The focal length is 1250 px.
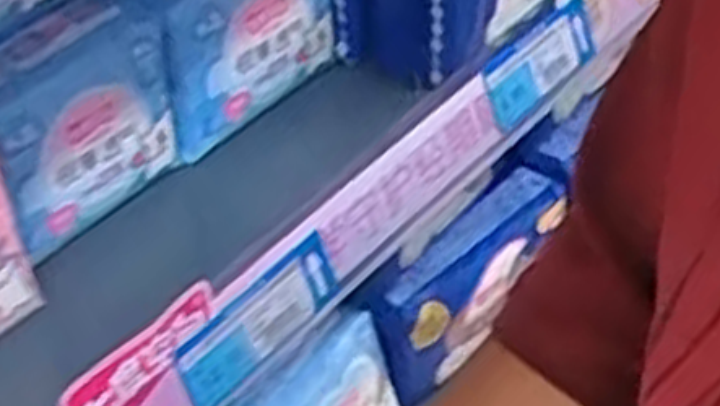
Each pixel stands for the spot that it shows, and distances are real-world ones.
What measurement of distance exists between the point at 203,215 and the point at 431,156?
4.75 inches

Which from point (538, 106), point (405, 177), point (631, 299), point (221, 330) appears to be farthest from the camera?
point (538, 106)

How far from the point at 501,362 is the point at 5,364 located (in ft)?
0.761

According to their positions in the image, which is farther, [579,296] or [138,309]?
[138,309]

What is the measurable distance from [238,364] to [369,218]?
10.2cm

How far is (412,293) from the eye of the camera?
2.554 feet

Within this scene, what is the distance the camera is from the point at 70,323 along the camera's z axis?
0.588 m

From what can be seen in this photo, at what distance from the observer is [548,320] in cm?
48.5

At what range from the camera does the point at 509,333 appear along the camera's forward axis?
0.498 m

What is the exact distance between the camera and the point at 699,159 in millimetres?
351

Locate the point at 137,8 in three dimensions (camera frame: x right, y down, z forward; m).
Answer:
(-0.103, -0.090, 0.571)

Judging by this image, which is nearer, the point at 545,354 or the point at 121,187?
the point at 545,354

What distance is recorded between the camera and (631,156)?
18.46 inches

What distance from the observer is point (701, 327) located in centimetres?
31.6

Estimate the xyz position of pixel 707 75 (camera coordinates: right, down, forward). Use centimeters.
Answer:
(9.7, -3.5, 35.2)

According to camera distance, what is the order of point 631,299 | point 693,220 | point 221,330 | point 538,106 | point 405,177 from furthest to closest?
point 538,106 → point 405,177 → point 221,330 → point 631,299 → point 693,220

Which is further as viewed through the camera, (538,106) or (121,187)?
(538,106)

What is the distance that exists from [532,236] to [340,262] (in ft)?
0.818

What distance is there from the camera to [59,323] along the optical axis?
587 millimetres

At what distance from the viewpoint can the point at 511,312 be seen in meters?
0.501

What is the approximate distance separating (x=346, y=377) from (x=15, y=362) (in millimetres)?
230

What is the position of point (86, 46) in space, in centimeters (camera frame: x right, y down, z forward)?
(-12.2, -7.0, 55.3)
